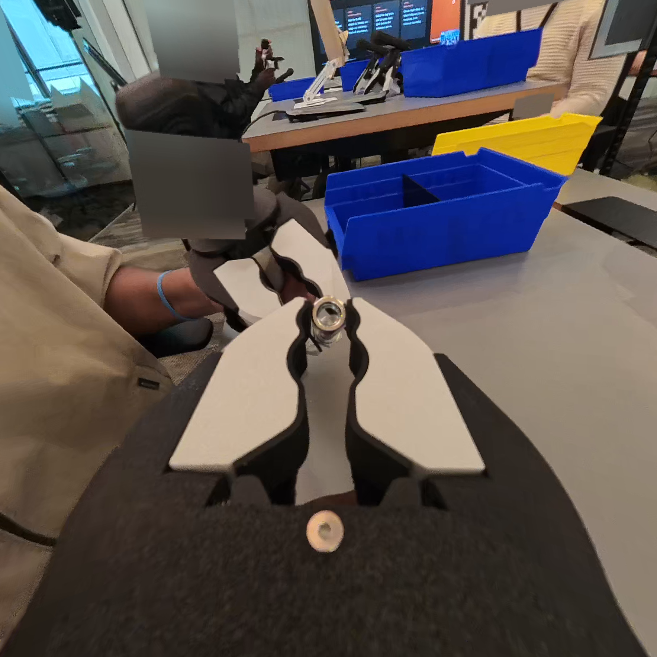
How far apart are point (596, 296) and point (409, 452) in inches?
16.67

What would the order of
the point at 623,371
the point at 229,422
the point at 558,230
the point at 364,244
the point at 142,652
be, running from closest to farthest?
the point at 142,652 < the point at 229,422 < the point at 623,371 < the point at 364,244 < the point at 558,230

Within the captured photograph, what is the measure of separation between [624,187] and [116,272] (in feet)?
2.876

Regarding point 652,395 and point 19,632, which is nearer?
point 19,632

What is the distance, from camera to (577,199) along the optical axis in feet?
1.822

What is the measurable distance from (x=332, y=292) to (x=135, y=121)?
0.134 meters

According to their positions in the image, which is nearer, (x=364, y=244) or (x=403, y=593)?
(x=403, y=593)

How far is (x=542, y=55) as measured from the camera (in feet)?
3.137

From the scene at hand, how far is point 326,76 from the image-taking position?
3.498 feet

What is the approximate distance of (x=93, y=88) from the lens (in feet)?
11.382

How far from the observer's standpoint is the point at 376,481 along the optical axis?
74 millimetres

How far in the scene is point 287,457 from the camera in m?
0.072

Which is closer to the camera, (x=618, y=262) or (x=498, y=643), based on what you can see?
(x=498, y=643)

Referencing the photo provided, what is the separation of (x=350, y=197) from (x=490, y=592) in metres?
0.576

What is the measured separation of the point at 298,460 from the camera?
0.075m

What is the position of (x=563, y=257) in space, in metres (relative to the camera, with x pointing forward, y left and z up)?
(0.423, -0.334, 0.100)

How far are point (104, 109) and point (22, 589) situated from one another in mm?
5009

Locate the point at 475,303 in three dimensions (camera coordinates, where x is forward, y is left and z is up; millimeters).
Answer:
(372, -183, 30)

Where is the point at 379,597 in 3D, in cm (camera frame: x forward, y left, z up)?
(4.3, -0.7, -3.8)

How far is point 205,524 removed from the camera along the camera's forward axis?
50mm

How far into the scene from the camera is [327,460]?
9.83 inches

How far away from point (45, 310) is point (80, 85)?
196.15 inches

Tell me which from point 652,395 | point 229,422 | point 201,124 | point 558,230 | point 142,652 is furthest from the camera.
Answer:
point 558,230
